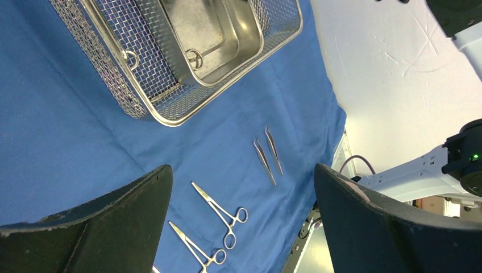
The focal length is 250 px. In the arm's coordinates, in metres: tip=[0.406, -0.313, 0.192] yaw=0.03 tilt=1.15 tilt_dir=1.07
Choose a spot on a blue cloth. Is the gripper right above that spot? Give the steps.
Blue cloth: at (77, 149)
Going straight down, the gripper lands at: (122, 158)
Error right in the picture ≈ -0.042 m
Error up in the picture ≈ 0.010 m
Picture right, in the arm's axes = (cos(yaw), sin(yaw)) = (cos(0.03), sin(0.03)) = (1.000, 0.030)
Picture up, in the arm's axes = (-sin(yaw), cos(yaw)) = (-0.030, 1.000)
Move = error right × picture right + error up × picture up = -0.042 × (1.000, 0.030) + 0.010 × (-0.030, 1.000) = (-0.042, 0.009) m
New position = tip + move = (0.406, -0.313) + (-0.042, 0.009) = (0.364, -0.304) m
Length of the move = √((-0.042)² + 0.009²) = 0.043 m
Lined up (within 0.02 m)? 0.043 ≥ 0.02, so no
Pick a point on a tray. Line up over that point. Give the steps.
Tray: at (106, 24)
Going straight down, the gripper lands at: (122, 158)
Error right in the picture ≈ -0.042 m
Error up in the picture ≈ 0.107 m
Picture right, in the arm's axes = (cos(yaw), sin(yaw)) = (cos(0.03), sin(0.03)) = (1.000, 0.030)
Picture up, in the arm's axes = (-sin(yaw), cos(yaw)) = (-0.030, 1.000)
Move = error right × picture right + error up × picture up = -0.042 × (1.000, 0.030) + 0.107 × (-0.030, 1.000) = (-0.045, 0.106) m
New position = tip + move = (0.406, -0.313) + (-0.045, 0.106) = (0.361, -0.207) m
Length of the move = √((-0.045)² + 0.106²) = 0.115 m
Lined up before the move (within 0.02 m)? 0.115 ≥ 0.02, so no
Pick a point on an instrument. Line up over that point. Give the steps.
Instrument: at (235, 218)
Going straight down, the gripper lands at: (122, 158)
Error right in the picture ≈ 0.184 m
Error up in the picture ≈ -0.109 m
Picture right, in the arm's axes = (cos(yaw), sin(yaw)) = (cos(0.03), sin(0.03)) = (1.000, 0.030)
Picture up, in the arm's axes = (-sin(yaw), cos(yaw)) = (-0.030, 1.000)
Move = error right × picture right + error up × picture up = 0.184 × (1.000, 0.030) + (-0.109) × (-0.030, 1.000) = (0.187, -0.103) m
New position = tip + move = (0.406, -0.313) + (0.187, -0.103) = (0.593, -0.416) m
Length of the move = √(0.187² + (-0.103)²) = 0.213 m
Lined up before the move (within 0.02 m)? 0.213 ≥ 0.02, so no
